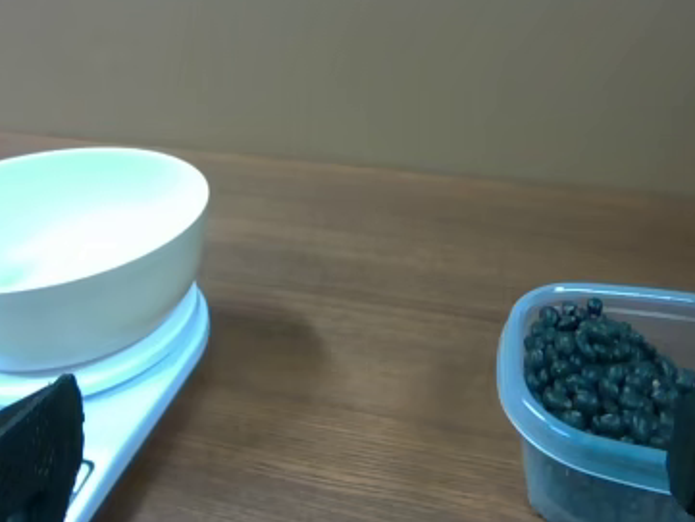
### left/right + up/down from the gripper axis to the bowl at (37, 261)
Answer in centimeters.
22.1 centimeters left, 13.2 centimeters down.

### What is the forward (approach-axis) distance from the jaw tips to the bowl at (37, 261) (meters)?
0.263 meters.

